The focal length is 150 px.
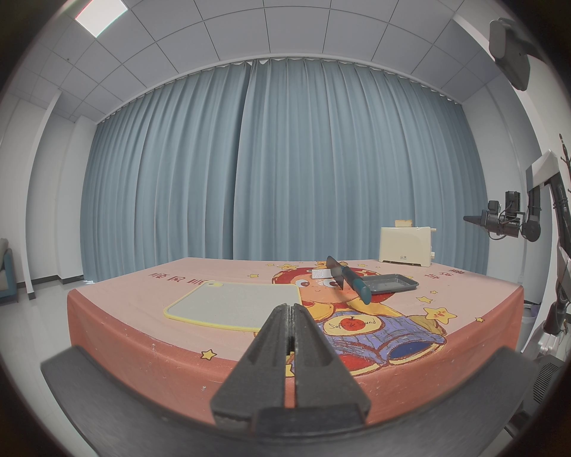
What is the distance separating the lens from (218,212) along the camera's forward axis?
47.01 inches

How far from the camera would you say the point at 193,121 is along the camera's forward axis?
122.2 cm

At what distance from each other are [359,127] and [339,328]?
1.59m

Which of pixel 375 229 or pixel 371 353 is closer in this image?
pixel 371 353

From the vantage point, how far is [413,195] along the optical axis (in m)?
1.18

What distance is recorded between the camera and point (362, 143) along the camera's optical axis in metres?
1.20

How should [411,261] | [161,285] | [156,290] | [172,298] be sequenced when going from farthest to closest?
[411,261]
[161,285]
[156,290]
[172,298]

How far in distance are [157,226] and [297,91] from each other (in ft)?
6.19

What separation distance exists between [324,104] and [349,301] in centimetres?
163.0

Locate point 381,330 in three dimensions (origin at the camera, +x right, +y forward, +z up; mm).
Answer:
(144, 185, -155)

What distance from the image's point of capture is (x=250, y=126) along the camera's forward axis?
1191 mm

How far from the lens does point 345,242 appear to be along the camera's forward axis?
1200mm

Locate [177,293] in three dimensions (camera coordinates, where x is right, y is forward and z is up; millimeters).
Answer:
(-255, 306, -155)

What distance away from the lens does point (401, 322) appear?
193mm

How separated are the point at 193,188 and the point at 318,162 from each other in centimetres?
109.6

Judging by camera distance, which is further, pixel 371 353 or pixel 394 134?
pixel 394 134

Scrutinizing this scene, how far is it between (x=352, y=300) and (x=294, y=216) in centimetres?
93.6

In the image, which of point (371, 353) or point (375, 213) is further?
point (375, 213)

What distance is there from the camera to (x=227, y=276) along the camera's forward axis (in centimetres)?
46.4

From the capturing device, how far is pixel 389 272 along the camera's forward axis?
47.2 cm

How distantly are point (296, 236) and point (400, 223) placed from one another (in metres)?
0.75

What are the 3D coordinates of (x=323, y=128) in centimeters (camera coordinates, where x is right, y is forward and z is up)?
(33.7, 120.5, 88.2)

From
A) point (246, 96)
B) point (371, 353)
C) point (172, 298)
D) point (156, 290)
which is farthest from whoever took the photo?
point (246, 96)
